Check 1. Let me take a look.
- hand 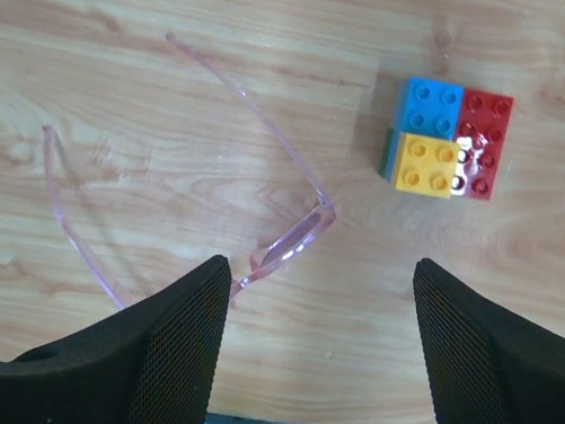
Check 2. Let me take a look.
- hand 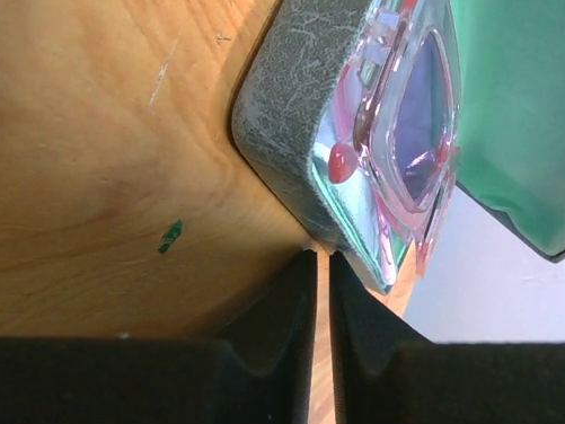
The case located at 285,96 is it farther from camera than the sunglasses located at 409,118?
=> no
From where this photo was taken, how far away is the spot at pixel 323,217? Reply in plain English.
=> The range from the camera to the spot at pixel 323,217 is 0.10 m.
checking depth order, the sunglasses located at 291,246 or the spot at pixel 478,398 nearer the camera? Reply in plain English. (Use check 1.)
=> Of the sunglasses located at 291,246 and the spot at pixel 478,398, the shallower in depth is the spot at pixel 478,398.
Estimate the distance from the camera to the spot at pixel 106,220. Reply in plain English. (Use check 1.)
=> The spot at pixel 106,220 lies at roughly 0.34 m from the camera.
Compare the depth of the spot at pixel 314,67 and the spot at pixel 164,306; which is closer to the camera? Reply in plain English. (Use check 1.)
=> Measured from the camera, the closer of the spot at pixel 314,67 and the spot at pixel 164,306 is the spot at pixel 164,306.
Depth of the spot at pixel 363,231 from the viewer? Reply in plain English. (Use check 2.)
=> Relative to the camera, the spot at pixel 363,231 sits at a depth of 0.11 m.
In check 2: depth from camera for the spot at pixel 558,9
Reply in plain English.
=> Seen from the camera, the spot at pixel 558,9 lies at a depth of 0.10 m.
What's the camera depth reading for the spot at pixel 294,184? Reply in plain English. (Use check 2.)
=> Along the camera's viewing axis, the spot at pixel 294,184 is 0.09 m out.
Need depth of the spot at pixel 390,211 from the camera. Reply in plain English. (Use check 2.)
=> Along the camera's viewing axis, the spot at pixel 390,211 is 0.12 m out.
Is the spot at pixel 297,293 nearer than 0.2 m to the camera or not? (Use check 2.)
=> yes
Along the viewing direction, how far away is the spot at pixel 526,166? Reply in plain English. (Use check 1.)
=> The spot at pixel 526,166 lies at roughly 0.32 m from the camera.
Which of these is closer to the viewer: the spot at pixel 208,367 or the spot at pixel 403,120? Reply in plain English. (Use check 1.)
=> In the depth comparison of the spot at pixel 208,367 and the spot at pixel 403,120, the closer one is the spot at pixel 208,367.
